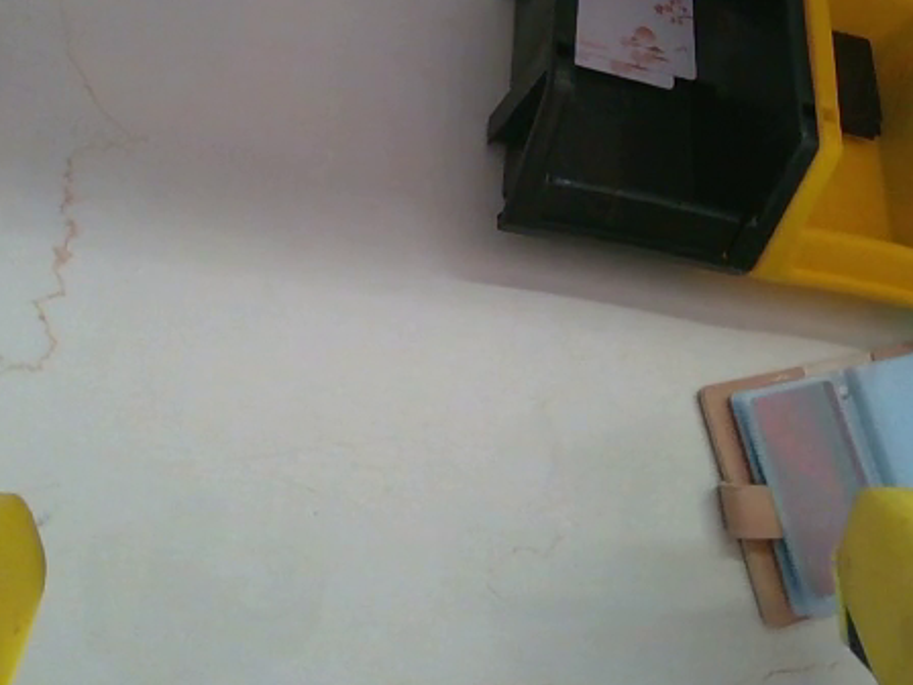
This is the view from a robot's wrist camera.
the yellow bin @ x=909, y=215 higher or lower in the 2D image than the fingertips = higher
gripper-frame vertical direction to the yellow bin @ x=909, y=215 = down
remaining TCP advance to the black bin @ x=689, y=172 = 30.2 cm
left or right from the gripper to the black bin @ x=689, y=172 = right
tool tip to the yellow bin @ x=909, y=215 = 41.0 cm
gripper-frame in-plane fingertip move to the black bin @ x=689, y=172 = right by 12.7 cm, down by 7.2 cm
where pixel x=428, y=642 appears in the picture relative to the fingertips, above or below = below
